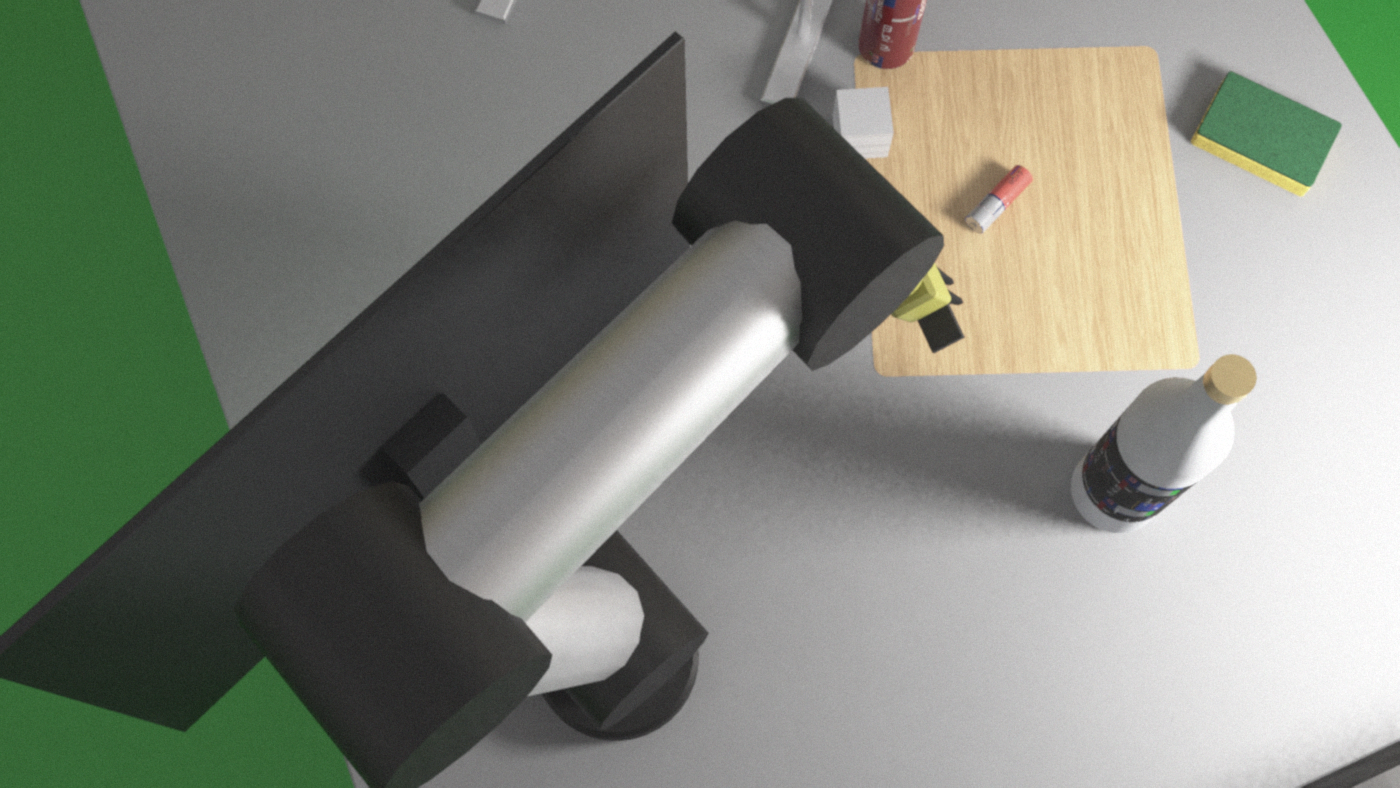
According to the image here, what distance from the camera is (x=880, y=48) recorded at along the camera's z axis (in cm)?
136.7

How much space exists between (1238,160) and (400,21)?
0.788 meters

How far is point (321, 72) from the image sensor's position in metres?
1.405

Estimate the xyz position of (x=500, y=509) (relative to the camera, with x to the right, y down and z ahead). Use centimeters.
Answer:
(-9.3, 5.4, 70.2)

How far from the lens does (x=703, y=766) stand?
3.959 ft

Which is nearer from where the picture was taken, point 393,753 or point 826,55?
point 393,753

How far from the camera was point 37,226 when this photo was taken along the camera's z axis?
204.7cm

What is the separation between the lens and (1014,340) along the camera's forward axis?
4.328 ft

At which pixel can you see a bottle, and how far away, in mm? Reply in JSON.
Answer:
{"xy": [1160, 446], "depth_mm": 1077}

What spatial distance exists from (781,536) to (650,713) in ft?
0.619

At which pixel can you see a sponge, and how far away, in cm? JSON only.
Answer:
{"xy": [1266, 134], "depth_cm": 135.3}

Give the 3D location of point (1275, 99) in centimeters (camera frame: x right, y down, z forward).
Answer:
(52.4, -26.8, 136.4)

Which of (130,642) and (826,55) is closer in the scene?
(130,642)

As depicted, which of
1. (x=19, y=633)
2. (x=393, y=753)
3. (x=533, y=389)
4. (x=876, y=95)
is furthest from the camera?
(x=876, y=95)

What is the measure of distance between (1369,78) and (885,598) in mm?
1320

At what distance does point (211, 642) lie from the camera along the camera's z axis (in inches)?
40.01

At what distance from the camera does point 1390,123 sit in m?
2.089

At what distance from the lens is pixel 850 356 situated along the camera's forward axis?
131.5 centimetres

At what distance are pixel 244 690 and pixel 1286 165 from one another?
132.9cm
